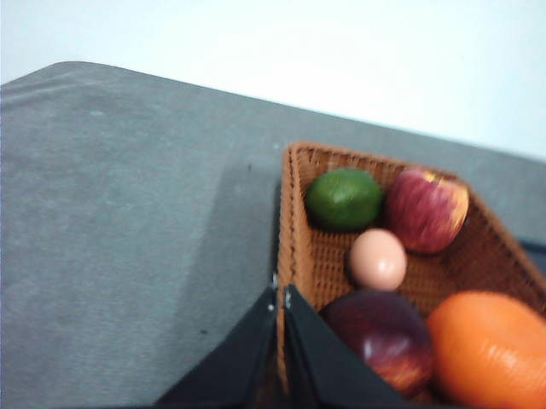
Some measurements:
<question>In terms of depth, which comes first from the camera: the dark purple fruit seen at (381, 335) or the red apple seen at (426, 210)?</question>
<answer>dark purple fruit</answer>
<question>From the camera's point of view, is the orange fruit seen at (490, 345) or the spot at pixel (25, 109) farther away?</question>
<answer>spot at pixel (25, 109)</answer>
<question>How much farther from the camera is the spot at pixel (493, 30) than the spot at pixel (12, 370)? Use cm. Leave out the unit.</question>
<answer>43.4</answer>
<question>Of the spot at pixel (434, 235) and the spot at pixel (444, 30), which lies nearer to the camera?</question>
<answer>spot at pixel (434, 235)</answer>
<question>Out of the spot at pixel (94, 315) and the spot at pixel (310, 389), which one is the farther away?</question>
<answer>spot at pixel (94, 315)</answer>
